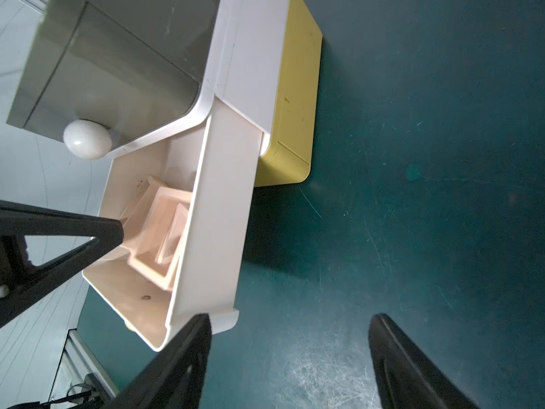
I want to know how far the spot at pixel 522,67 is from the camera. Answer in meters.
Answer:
0.165 meters.
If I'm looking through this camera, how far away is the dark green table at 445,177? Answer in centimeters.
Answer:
18.1 centimeters.
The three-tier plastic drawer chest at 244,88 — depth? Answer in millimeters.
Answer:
182 millimeters.
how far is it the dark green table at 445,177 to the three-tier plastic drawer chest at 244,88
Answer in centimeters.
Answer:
17.5 centimeters.
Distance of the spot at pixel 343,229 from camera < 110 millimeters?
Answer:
No.
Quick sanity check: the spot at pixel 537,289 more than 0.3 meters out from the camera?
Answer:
No.
